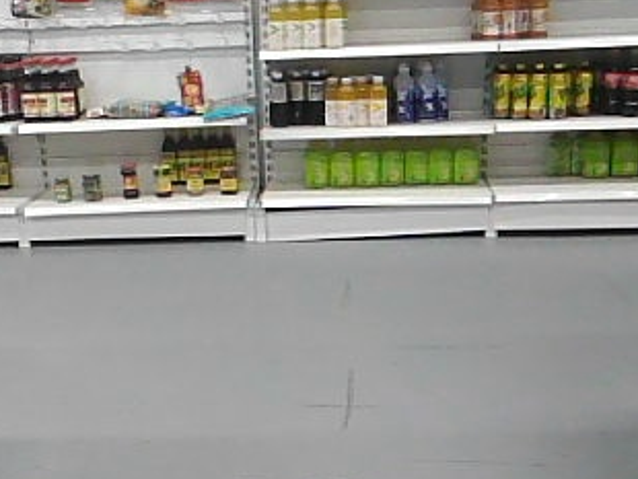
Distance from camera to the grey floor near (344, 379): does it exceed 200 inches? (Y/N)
N
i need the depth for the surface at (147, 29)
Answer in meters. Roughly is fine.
~4.11 meters
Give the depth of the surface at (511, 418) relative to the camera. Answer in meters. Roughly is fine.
~2.35 meters
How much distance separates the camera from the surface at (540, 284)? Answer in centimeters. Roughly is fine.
~331 centimeters
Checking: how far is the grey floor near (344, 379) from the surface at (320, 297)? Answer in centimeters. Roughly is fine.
~68 centimeters
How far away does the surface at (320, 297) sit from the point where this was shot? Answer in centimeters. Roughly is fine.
~326 centimeters
